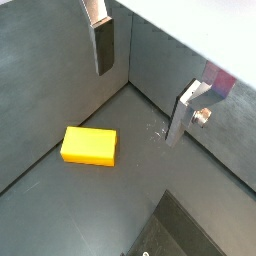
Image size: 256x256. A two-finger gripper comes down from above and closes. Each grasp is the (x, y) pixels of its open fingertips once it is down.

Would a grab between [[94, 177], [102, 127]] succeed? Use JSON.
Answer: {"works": true}

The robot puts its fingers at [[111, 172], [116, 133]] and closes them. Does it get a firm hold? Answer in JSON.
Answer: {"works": false, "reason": "off_balance"}

